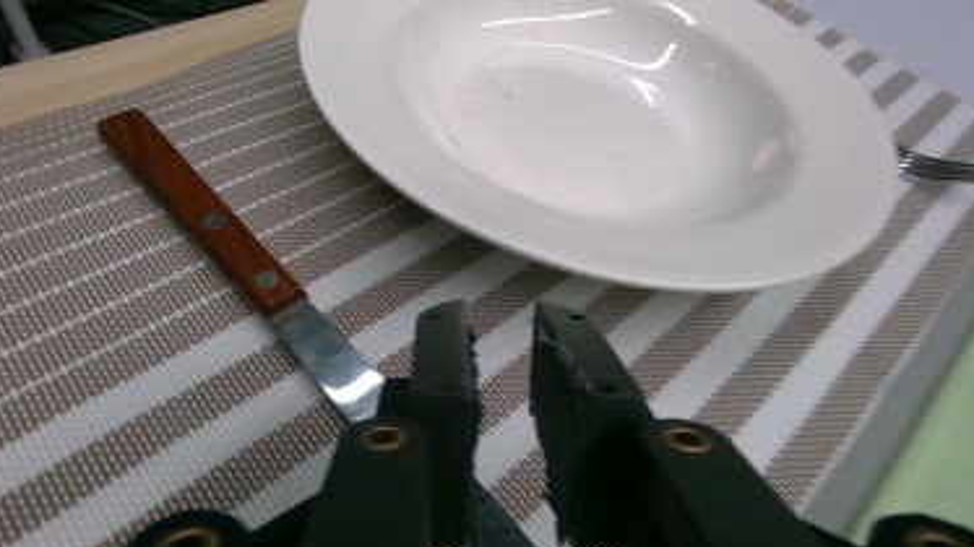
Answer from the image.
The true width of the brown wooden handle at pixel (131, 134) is 1.4 cm.
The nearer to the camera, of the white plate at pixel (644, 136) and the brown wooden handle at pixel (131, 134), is the brown wooden handle.
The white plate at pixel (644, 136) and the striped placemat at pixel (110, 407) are 20.5 cm apart.
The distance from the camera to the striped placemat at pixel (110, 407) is 13.8 cm.
